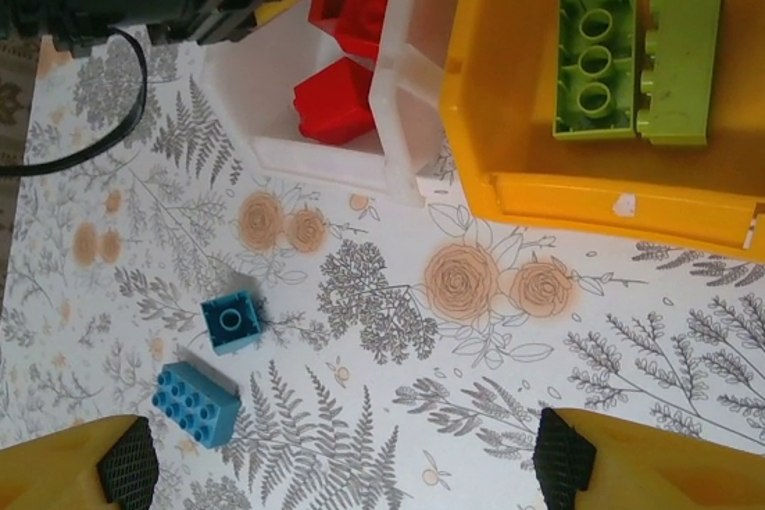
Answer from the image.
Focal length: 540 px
gripper advance to level with the yellow bin @ <710, 199> - 4 inches
gripper advance to level with the blue studded plastic brick @ <190, 398> - 8 inches
gripper advance to level with the green brick @ <682, 43> - 6 inches
